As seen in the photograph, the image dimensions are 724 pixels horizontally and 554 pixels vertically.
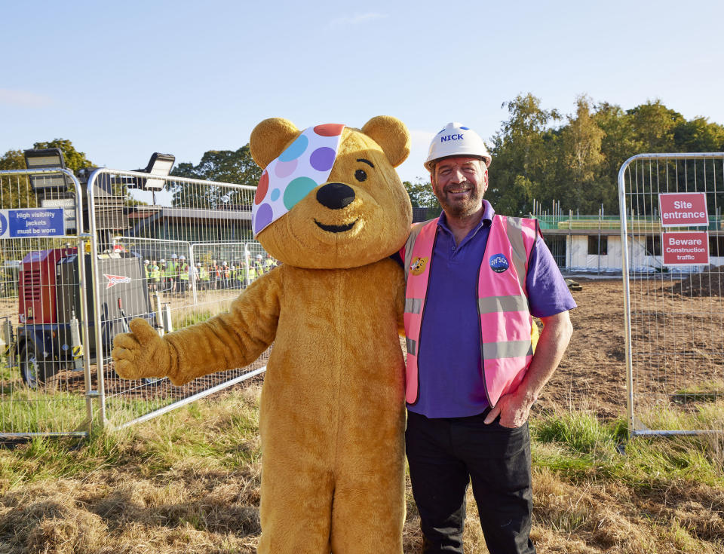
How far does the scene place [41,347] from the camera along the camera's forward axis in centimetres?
671

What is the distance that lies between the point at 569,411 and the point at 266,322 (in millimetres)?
3821

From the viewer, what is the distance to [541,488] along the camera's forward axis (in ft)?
12.4

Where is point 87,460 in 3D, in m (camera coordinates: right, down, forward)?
(-2.37, 1.59, 4.51)

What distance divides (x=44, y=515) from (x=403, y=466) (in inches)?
107

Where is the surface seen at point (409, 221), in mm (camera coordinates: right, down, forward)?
(241, -277, 2627)

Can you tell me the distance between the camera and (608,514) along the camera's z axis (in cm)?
348

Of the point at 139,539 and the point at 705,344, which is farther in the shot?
the point at 705,344

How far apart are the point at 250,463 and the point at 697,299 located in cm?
1655

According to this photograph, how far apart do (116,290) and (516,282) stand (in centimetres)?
518

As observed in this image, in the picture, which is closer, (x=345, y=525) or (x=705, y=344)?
(x=345, y=525)

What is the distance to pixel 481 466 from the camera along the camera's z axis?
2.34m

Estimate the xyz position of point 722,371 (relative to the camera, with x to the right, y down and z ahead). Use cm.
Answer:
(513, 135, 744)

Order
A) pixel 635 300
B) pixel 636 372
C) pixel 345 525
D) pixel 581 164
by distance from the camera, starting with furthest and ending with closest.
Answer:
1. pixel 581 164
2. pixel 635 300
3. pixel 636 372
4. pixel 345 525

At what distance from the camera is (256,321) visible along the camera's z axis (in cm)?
266

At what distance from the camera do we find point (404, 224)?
2.57m

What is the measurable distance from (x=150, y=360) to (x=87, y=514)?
1939 millimetres

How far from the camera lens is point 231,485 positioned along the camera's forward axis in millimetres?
4031

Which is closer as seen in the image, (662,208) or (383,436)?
(383,436)

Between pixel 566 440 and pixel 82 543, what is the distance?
380cm

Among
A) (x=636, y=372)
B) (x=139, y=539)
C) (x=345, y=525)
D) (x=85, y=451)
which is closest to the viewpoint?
(x=345, y=525)

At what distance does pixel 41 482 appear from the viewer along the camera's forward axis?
13.6 feet

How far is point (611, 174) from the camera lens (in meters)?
44.3
